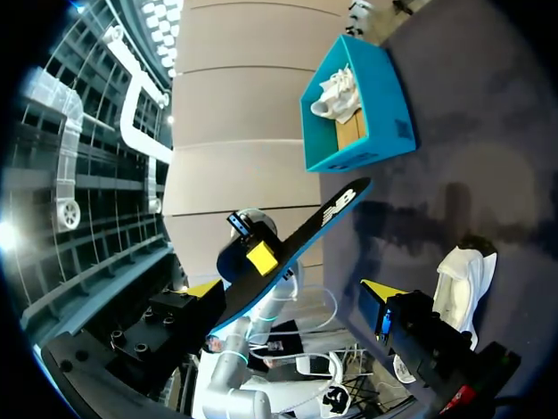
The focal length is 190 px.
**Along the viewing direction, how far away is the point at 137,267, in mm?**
It's about 4004 millimeters away.

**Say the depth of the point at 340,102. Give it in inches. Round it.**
Around 18 inches.

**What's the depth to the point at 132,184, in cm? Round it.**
405 centimeters from the camera.

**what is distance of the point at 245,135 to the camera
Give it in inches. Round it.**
Looks like 70 inches.

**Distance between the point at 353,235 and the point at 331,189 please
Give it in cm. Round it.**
They're about 24 centimeters apart.

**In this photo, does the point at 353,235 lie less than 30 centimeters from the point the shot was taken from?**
nope

